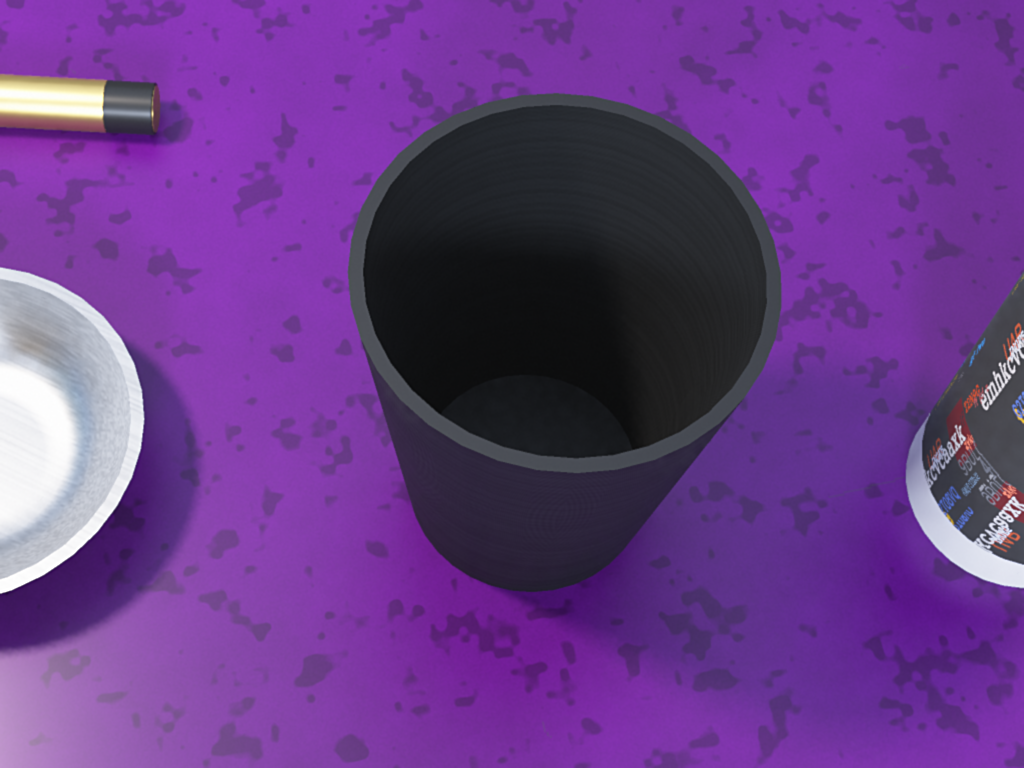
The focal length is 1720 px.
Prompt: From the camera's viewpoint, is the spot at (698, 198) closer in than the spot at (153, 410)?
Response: Yes.

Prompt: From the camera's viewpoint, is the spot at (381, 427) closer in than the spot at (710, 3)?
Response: Yes.

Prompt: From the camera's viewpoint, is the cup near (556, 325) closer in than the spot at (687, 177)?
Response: No.

